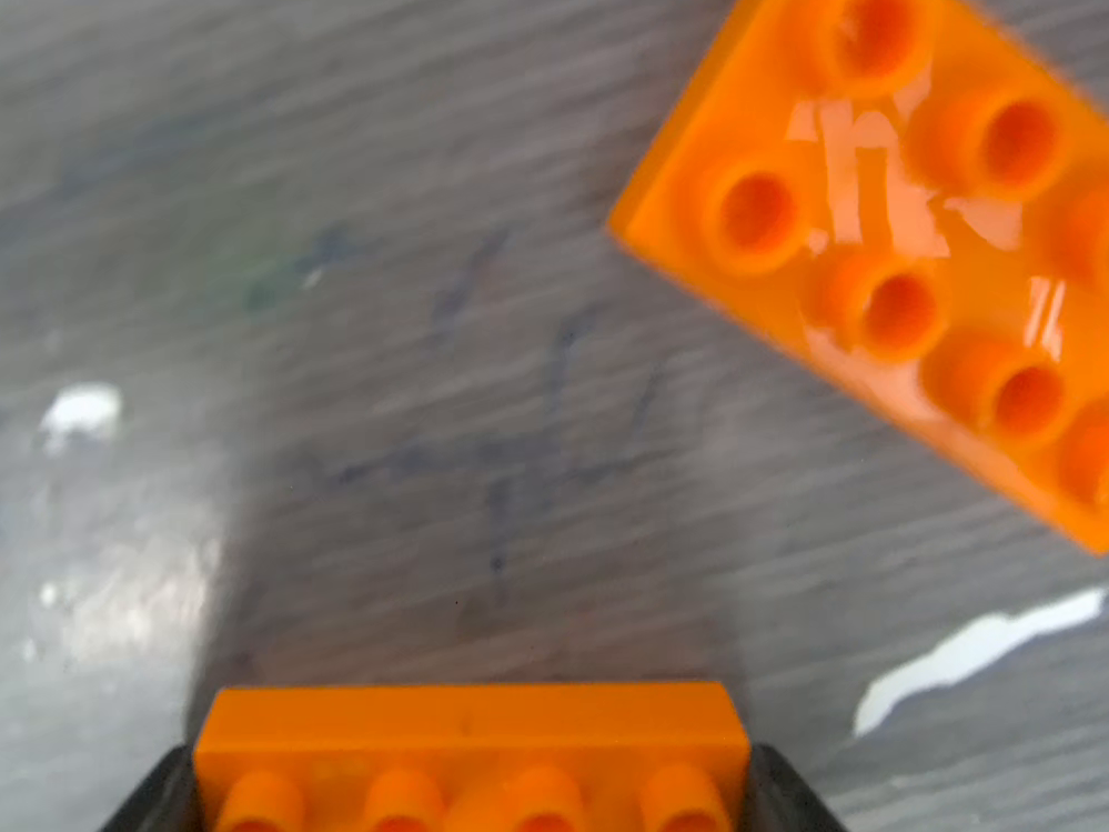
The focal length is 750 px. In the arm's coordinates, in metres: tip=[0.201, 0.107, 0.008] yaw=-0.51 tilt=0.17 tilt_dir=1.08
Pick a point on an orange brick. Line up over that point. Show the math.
Orange brick: at (472, 723)
Spot straight below the gripper: (501, 782)
Error right in the picture ≈ -0.003 m
Error up in the picture ≈ 0.014 m
Picture right, in the arm's axes = (cos(yaw), sin(yaw)) = (cos(-0.51), sin(-0.51)) = (0.873, -0.488)
Picture up, in the arm's axes = (-sin(yaw), cos(yaw)) = (0.488, 0.873)
Move = error right × picture right + error up × picture up = -0.003 × (0.873, -0.488) + 0.014 × (0.488, 0.873) = (0.004, 0.014) m
Target = tip + move = (0.201, 0.107) + (0.004, 0.014) = (0.205, 0.121) m
Length of the move = √(0.004² + 0.014²) = 0.015 m
Lined up to begin with (within 0.02 m)? 0.015 < 0.02, so yes
